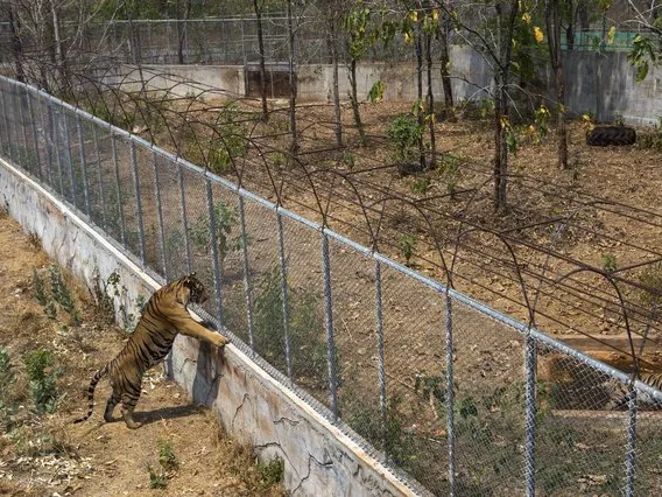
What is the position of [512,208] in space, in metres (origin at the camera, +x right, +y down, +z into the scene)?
(2.43, -0.54, 12.72)

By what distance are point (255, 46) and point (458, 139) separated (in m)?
11.1

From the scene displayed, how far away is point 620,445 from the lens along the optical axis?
17.3ft

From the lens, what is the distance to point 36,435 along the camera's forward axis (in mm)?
8405

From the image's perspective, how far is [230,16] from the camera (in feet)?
105

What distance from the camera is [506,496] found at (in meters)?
5.35

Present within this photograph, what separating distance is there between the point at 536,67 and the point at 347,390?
15679 millimetres

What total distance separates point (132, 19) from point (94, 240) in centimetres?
1989

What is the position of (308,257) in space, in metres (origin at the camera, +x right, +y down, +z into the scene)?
(-0.18, 0.07, 7.59)

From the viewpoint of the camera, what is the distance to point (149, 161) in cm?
1027

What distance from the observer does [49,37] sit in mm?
21066

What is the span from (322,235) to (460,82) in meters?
17.2

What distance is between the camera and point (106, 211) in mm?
11679

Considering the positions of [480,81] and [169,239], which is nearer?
[169,239]

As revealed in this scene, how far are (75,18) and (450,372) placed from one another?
26.0 metres

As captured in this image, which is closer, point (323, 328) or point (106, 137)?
point (323, 328)

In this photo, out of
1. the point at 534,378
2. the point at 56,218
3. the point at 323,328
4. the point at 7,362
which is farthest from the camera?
the point at 56,218

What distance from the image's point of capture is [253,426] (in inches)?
310

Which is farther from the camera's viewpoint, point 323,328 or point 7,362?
point 7,362

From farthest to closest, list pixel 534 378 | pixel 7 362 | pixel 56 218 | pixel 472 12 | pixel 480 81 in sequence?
pixel 480 81, pixel 472 12, pixel 56 218, pixel 7 362, pixel 534 378

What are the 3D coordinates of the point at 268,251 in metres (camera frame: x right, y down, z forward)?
(-0.51, 0.02, 7.80)

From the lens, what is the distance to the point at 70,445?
27.4 feet

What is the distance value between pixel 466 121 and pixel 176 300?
1329 cm
